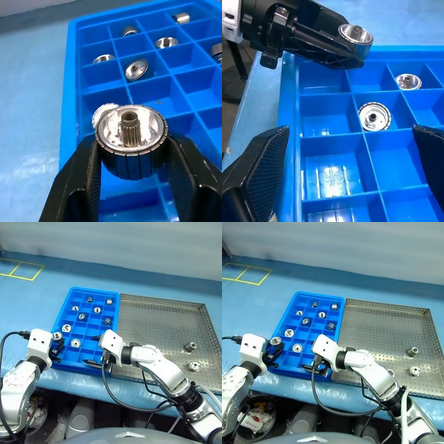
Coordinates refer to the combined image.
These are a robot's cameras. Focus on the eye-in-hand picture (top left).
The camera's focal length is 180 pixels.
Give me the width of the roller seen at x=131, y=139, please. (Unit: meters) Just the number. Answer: 0.033
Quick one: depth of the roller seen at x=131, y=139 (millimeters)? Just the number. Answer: 88
